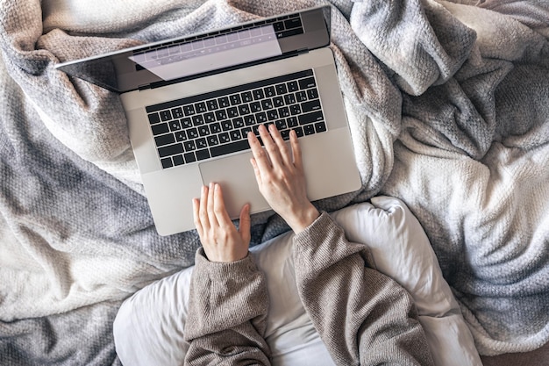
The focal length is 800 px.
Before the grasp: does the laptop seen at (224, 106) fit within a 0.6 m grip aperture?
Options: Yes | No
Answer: Yes
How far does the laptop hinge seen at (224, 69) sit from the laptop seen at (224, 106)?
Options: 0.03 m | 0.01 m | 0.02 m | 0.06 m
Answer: 0.06 m
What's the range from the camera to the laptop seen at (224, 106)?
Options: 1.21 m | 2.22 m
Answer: 1.21 m
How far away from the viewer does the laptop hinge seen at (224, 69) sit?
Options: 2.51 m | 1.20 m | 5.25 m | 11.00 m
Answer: 1.20 m
